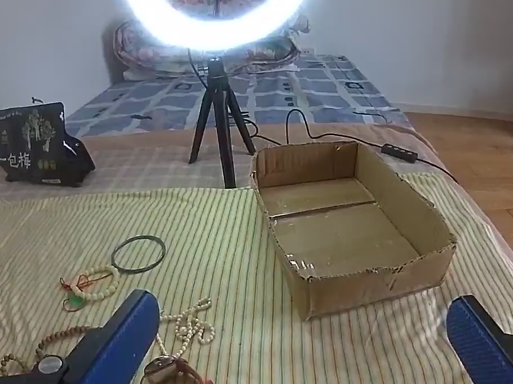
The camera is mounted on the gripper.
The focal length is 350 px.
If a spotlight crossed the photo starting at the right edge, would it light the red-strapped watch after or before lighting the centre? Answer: after
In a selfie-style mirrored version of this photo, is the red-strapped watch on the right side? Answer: yes
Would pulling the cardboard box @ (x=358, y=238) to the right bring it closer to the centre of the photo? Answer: no
